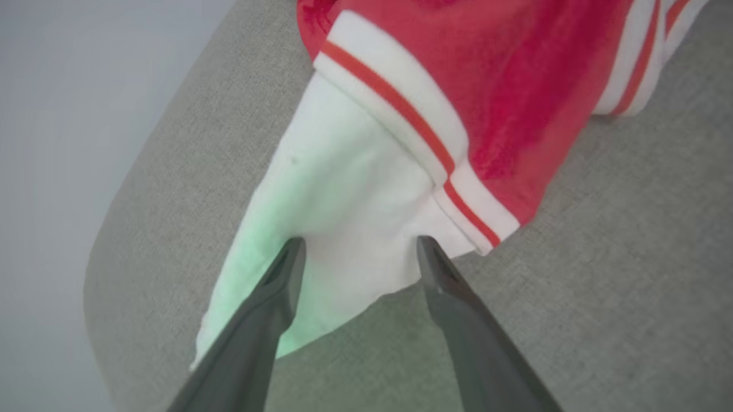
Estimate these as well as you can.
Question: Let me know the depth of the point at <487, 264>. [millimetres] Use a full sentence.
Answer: Relative to the camera, the point at <487, 264> sits at a depth of 125 millimetres.

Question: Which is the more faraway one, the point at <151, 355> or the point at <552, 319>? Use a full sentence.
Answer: Given the point at <151, 355> and the point at <552, 319>, the farther one from the lens is the point at <151, 355>.

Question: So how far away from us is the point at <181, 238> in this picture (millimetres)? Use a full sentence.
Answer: The point at <181, 238> appears at a camera distance of 221 millimetres.

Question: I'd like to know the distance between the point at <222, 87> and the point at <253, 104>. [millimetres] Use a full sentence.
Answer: In the real scene, the point at <222, 87> and the point at <253, 104> are separated by 43 millimetres, point to point.

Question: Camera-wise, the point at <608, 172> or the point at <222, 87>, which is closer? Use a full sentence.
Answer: Depth-wise, of the point at <608, 172> and the point at <222, 87>, the nearer is the point at <608, 172>.

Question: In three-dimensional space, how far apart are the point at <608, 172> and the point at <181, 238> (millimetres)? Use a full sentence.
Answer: The segment joining the point at <608, 172> and the point at <181, 238> has a length of 273 millimetres.

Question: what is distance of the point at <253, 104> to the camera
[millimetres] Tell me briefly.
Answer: The scene depth at the point at <253, 104> is 211 millimetres.

